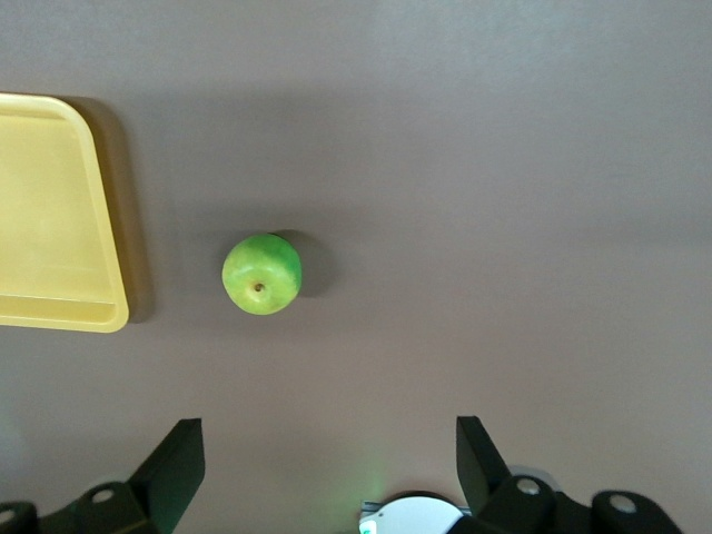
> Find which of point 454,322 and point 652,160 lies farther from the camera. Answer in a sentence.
It would be point 454,322.
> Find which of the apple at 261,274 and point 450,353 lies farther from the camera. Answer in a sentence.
It would be point 450,353.
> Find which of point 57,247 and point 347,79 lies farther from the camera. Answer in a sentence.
It would be point 57,247.
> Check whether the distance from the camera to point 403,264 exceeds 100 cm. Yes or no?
no
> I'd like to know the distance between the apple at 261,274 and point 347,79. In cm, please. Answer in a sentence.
The distance is about 20.1 cm.
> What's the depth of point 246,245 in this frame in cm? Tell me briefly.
43.1 cm.
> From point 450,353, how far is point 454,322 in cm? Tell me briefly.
About 4.5 cm, straight-line.
